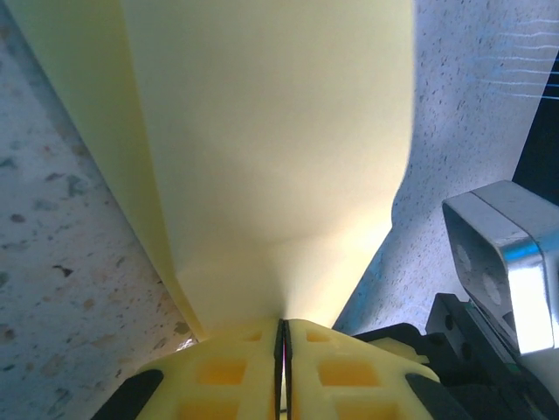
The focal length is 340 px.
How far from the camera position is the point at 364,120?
0.110m

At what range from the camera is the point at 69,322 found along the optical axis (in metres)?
0.062

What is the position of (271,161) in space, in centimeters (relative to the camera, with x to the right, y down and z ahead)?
(-0.2, -1.2, 8.3)

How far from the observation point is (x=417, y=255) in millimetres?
232

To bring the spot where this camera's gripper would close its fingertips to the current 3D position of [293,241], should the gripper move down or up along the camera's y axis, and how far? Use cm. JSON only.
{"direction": "up", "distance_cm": 2.5}

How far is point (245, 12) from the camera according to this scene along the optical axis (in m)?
0.066

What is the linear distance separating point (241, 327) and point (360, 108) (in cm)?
7.4

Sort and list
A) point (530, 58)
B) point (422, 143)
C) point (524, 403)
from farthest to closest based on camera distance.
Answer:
point (530, 58)
point (422, 143)
point (524, 403)

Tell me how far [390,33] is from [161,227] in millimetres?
98

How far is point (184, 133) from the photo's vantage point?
0.215ft

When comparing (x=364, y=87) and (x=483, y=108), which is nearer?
(x=364, y=87)

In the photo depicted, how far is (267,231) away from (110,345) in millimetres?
43

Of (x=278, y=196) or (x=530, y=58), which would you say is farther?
(x=530, y=58)

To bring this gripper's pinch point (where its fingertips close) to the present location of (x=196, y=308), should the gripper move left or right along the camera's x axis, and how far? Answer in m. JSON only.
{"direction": "left", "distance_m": 0.022}

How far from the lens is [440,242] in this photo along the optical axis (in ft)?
0.898

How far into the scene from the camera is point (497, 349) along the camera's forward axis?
0.425 ft

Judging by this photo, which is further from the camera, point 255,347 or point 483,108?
point 483,108

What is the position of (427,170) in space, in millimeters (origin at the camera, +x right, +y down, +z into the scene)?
(83, -22, 191)

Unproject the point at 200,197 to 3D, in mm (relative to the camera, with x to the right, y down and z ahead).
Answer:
(-17, -3, 73)

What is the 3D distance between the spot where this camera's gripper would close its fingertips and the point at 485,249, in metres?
0.063

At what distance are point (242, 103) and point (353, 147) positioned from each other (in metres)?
0.048

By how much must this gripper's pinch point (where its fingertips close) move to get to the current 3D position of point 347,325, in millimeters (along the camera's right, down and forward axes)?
(33, 24, 78)

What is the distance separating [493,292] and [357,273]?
1.76 inches

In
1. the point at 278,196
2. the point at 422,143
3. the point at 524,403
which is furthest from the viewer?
the point at 422,143

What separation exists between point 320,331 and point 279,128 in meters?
0.049

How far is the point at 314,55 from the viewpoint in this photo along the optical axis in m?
0.084

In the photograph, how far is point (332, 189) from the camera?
4.08 inches
